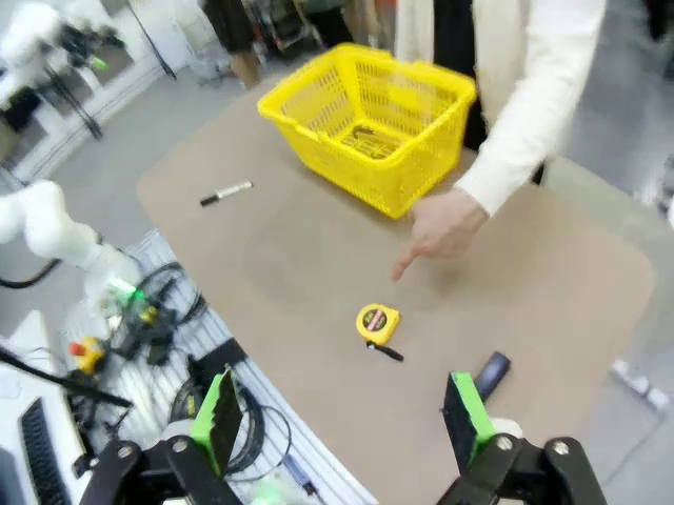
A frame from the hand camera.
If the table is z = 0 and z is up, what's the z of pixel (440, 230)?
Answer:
0.160 meters
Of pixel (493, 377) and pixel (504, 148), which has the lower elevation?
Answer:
pixel (493, 377)
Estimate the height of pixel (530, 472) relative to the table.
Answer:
0.443 meters
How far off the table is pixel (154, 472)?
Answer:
0.473 meters
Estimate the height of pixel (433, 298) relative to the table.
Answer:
0.000 meters
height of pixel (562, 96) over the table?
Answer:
0.235 meters
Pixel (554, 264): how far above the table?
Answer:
0.000 meters
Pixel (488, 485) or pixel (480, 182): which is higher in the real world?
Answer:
pixel (488, 485)
